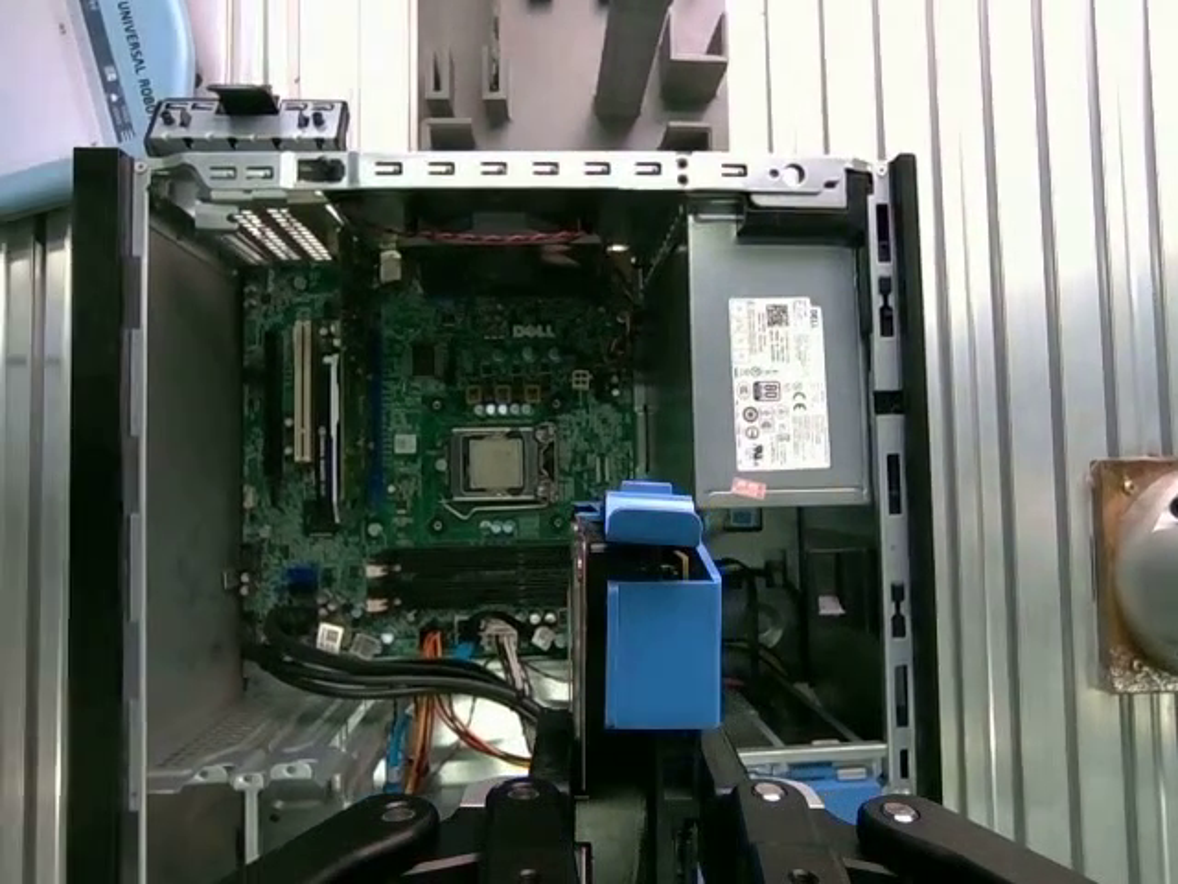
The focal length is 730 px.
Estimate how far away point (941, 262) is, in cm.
50.0
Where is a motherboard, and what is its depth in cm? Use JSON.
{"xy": [431, 428], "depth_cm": 45.6}
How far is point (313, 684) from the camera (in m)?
0.375
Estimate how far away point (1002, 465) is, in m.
0.496
